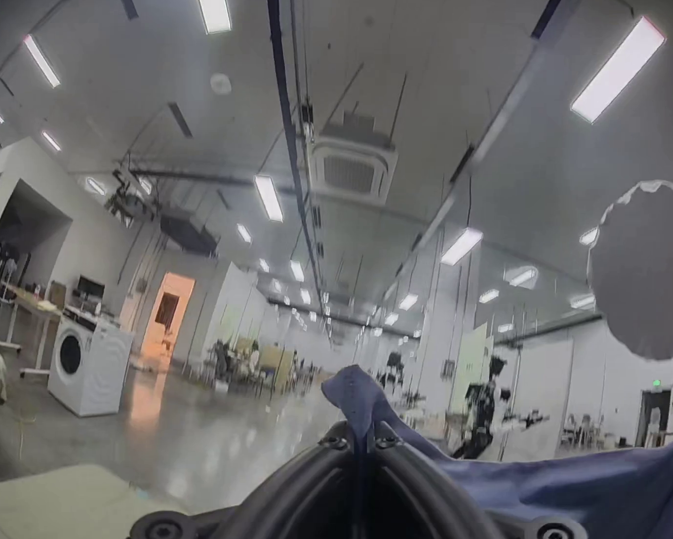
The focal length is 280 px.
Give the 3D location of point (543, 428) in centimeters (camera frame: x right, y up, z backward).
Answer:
(207.8, -154.4, -192.5)

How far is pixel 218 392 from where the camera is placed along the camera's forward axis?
5.114 m

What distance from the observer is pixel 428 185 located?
563.1 centimetres

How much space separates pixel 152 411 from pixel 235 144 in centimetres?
547.4

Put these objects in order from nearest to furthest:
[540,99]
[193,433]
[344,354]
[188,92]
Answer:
[193,433]
[540,99]
[188,92]
[344,354]

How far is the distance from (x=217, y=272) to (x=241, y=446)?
196.93 inches

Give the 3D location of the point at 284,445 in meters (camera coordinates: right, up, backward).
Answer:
(-0.708, -2.209, -3.009)

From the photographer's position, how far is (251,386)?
6034mm

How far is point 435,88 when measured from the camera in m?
3.538

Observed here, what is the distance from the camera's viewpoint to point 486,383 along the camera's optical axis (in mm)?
2184

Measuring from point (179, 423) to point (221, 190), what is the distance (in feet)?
19.678

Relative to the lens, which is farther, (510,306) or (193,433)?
(510,306)

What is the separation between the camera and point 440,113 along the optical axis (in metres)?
3.938

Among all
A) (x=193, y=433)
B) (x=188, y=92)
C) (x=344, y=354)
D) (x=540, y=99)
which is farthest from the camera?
(x=344, y=354)

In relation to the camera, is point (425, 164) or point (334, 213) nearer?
point (425, 164)

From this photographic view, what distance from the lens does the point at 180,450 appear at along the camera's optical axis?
6.352ft

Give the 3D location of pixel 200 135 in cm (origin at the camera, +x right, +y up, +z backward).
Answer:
(-320.7, 320.7, -564.5)

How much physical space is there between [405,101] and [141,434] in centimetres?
559.0

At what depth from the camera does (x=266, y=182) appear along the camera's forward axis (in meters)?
4.026

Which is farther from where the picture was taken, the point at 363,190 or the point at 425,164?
the point at 425,164

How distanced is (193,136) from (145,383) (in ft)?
17.743

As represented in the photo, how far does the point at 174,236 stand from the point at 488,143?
276.97 inches

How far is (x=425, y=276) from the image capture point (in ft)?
23.558
